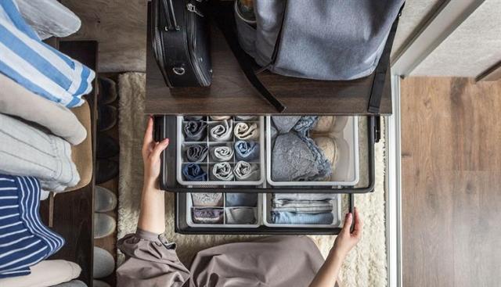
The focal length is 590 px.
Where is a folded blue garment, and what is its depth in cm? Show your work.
Location: (301, 218)
Opposite edges: (272, 217), (333, 219)
Size in pixels = sqrt((333 - 272)^2 + (219 - 217)^2) = 61 px
True size ≈ 21.2 cm
Depth = focal length * true size / size in pixels = 590 * 21.2 / 61 = 205.0 cm
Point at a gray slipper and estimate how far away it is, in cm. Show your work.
Location: (102, 263)
Opposite edges: (102, 248), (103, 277)
Size in pixels = sqrt((103 - 102)^2 + (277 - 248)^2) = 29 px
True size ≈ 11.7 cm
Depth = focal length * true size / size in pixels = 590 * 11.7 / 29 = 238.0 cm
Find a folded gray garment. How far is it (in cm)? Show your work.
Location: (304, 196)
Opposite edges: (273, 196), (338, 195)
Size in pixels = sqrt((338 - 273)^2 + (196 - 195)^2) = 65 px
True size ≈ 22.1 cm
Depth = focal length * true size / size in pixels = 590 * 22.1 / 65 = 200.6 cm
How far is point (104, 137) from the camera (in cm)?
238.2
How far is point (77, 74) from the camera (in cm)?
162.6
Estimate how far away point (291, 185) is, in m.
1.892
